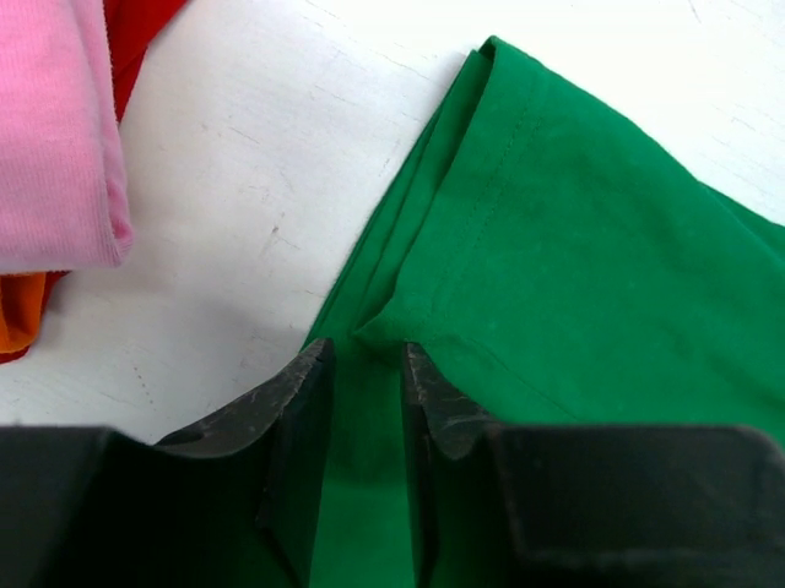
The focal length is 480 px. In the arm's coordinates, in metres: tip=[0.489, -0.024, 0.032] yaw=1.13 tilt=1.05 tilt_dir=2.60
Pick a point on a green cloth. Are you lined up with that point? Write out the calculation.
Green cloth: pixel (579, 284)
Where the gripper would land if lowered straight down: (360, 354)
Error right in the image ≈ 0.080 m
Error up in the image ≈ 0.027 m
Image right, in the arm's axes = (cos(yaw), sin(yaw)) = (cos(1.13), sin(1.13)) = (0.427, 0.904)
Image up, in the arm's axes = (-sin(yaw), cos(yaw)) = (-0.904, 0.427)
Move = error right · image right + error up · image up = 0.080 · (0.427, 0.904) + 0.027 · (-0.904, 0.427) = (0.010, 0.084) m
New position = tip + move = (0.489, -0.024) + (0.010, 0.084) = (0.499, 0.060) m
Length of the move = √(0.010² + 0.084²) = 0.085 m
Lined up (within 0.02 m)? 0.085 ≥ 0.02, so no
